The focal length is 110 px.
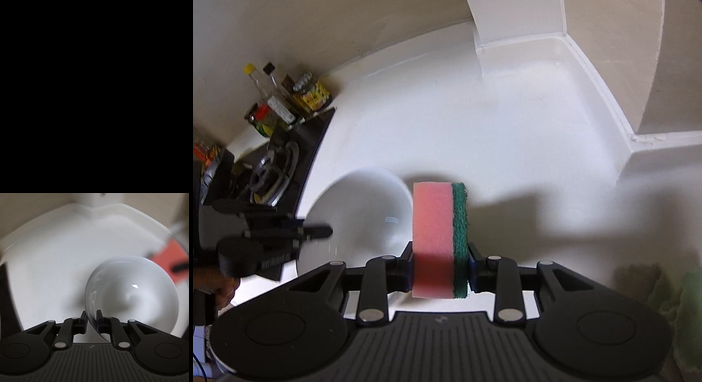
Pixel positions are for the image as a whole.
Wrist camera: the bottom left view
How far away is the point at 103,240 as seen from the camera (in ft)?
1.038

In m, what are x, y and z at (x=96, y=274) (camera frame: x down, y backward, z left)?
(-0.020, -0.167, -0.004)

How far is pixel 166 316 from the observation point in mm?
152

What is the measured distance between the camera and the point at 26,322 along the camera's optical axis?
0.685ft

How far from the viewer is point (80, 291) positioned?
24.1 cm

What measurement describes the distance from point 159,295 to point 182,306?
0.426 ft

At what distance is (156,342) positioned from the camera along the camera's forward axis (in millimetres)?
55

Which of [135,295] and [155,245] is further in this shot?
[155,245]

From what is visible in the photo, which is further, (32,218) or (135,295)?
(32,218)

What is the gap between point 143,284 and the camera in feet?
0.597

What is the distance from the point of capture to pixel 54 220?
1.290ft

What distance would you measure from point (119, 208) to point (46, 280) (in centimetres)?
41.6

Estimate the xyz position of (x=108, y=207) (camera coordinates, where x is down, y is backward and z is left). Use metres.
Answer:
(-0.326, -0.347, -0.058)

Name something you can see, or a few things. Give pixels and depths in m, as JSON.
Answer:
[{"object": "white counter", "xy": [58, 263], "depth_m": 0.281}, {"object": "white bowl", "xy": [132, 296], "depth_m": 0.195}]

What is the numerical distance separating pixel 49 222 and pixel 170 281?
0.491m

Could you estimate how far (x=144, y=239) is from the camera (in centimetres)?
32.3

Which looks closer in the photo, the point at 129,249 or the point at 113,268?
the point at 113,268

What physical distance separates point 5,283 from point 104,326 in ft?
1.089
